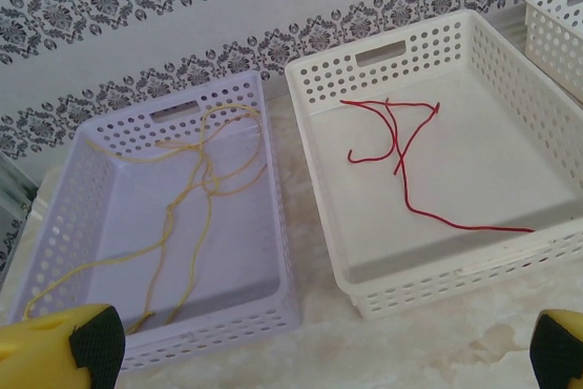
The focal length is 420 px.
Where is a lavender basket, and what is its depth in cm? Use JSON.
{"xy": [283, 258], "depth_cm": 33.7}
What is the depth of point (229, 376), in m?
0.36
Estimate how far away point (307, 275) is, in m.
0.41
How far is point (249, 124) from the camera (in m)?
0.58
